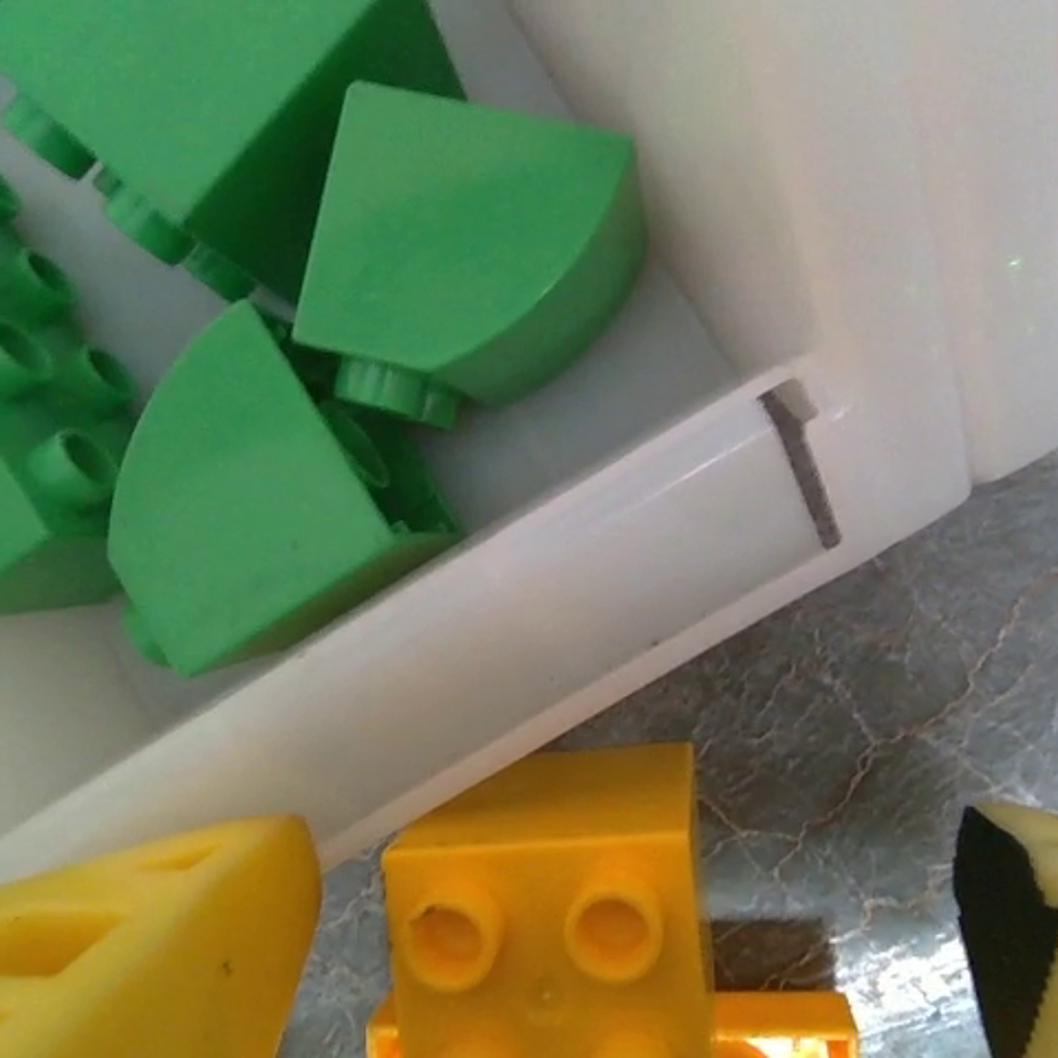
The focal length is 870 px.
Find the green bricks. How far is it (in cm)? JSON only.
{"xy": [214, 488], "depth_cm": 9.2}
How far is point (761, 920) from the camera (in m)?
0.122
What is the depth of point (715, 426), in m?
0.079
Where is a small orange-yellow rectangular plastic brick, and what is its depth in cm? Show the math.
Position in the image: (543, 893)
Edge pixels: (387, 918), (699, 899)
Span in pixels = sqrt((699 - 387)^2 + (918 - 899)^2) = 313 px
Real span ≈ 3.2 cm
Depth = focal length * real span / span in pixels = 870 * 3.2 / 313 = 8.9 cm
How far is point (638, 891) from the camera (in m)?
0.085
